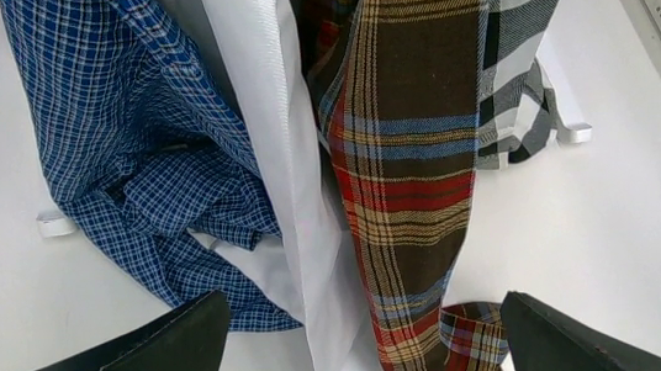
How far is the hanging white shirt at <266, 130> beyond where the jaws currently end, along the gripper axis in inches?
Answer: 2.8 inches more.
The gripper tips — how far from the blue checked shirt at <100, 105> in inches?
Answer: The gap is 7.0 inches.
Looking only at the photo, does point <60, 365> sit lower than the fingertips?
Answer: Yes.
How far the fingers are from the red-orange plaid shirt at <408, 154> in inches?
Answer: 3.8 inches away.
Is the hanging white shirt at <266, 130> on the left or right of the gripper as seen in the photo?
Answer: left
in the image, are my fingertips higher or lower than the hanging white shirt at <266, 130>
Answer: In the image, the fingertips appear lower than the hanging white shirt at <266, 130>.
